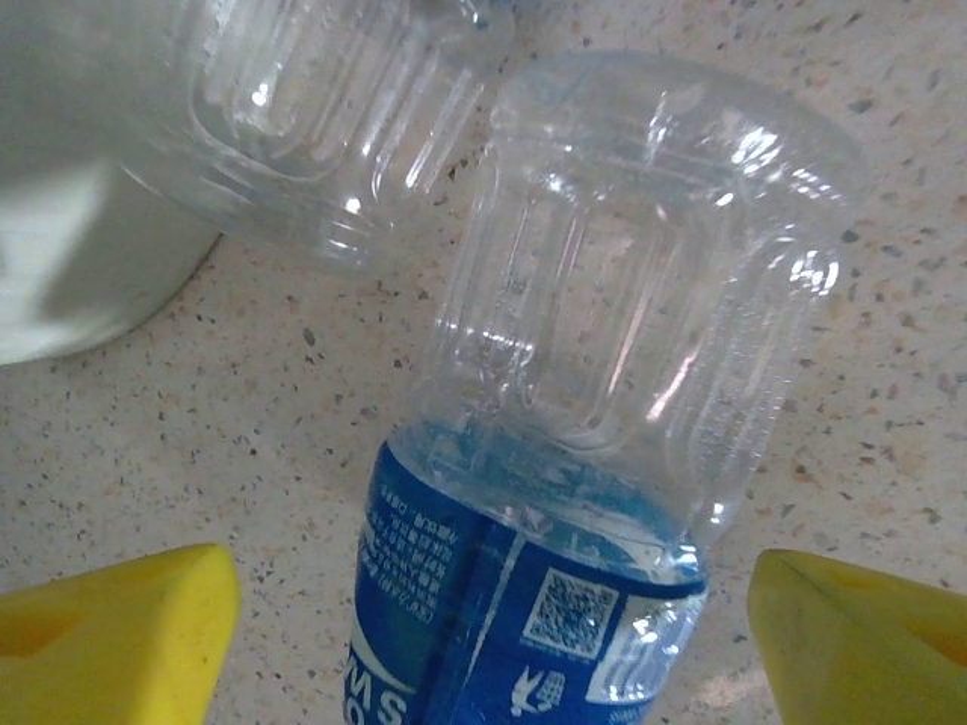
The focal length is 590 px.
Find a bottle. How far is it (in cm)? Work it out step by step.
Pixel: (662, 204)
Opposite edges: (422, 360), (751, 469)
Span in the image = sqrt((751 - 422)^2 + (469 - 360)^2) = 347 px
Actual span ≈ 8.5 cm
Depth = focal length * actual span / span in the image = 590 * 8.5 / 347 = 14.5 cm
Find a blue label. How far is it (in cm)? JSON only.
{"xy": [481, 627], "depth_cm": 8.6}
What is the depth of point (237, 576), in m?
0.185
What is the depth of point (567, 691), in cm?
8.7
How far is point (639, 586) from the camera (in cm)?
8.7
